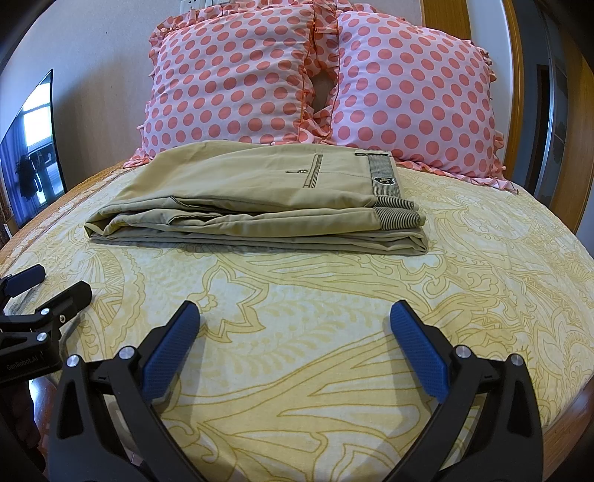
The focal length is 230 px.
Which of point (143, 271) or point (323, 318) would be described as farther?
point (143, 271)

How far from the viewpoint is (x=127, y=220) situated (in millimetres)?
157

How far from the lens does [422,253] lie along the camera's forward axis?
15.0cm

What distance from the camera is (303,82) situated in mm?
399

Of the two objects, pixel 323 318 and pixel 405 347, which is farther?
pixel 323 318

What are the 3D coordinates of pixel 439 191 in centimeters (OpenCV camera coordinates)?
(19.7, -7.0, 26.6)

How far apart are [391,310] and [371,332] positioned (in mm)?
15

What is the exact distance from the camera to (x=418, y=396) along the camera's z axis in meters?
0.071

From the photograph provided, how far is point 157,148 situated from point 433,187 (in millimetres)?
578

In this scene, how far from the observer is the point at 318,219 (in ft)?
0.488

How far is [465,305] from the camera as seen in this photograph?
105 millimetres

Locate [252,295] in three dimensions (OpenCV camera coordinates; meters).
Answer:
(-0.024, 0.030, 0.122)

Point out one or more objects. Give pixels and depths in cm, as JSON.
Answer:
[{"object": "pillows", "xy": [237, 85], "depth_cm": 38.0}, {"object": "bed", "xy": [334, 314], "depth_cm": 11.2}]

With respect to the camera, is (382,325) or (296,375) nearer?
(296,375)

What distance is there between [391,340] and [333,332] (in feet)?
0.096

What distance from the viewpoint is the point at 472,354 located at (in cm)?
5.7

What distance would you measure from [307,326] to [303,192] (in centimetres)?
9.6

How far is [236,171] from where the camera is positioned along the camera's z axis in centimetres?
25.3
